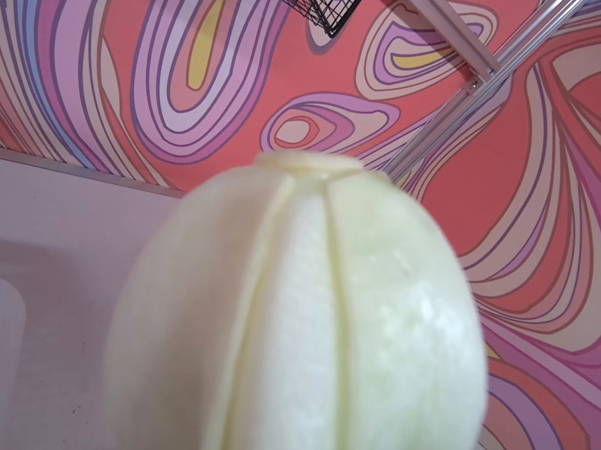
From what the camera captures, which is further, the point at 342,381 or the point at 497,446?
the point at 497,446

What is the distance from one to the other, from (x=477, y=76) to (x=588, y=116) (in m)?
0.172

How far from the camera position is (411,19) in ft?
1.576

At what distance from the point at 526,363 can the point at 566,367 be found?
0.048 m

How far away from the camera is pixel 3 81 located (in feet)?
1.224

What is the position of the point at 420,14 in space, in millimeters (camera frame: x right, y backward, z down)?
(187, -478, -310)

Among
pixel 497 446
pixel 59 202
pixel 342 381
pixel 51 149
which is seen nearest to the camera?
pixel 342 381

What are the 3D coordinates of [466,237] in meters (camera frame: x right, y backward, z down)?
(0.301, -0.582, 0.019)

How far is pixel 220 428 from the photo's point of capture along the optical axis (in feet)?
0.201

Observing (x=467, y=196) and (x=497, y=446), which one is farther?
(x=467, y=196)

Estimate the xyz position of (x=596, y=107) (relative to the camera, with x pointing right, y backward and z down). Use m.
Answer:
(0.433, -0.466, -0.164)

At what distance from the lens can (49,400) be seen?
0.986ft

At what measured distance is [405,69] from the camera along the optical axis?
544 millimetres

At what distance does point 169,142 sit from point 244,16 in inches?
8.82

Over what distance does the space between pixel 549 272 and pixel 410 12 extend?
0.422 meters

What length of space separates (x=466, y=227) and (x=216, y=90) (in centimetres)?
49.2

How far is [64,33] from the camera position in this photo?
0.360 meters

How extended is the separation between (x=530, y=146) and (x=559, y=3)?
22.1cm

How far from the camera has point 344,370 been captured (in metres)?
0.063

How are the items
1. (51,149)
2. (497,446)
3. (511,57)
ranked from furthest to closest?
(511,57) > (497,446) > (51,149)

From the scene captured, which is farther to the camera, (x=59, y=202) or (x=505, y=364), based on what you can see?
(x=505, y=364)

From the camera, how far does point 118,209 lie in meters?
0.466

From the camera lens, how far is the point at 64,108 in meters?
0.420
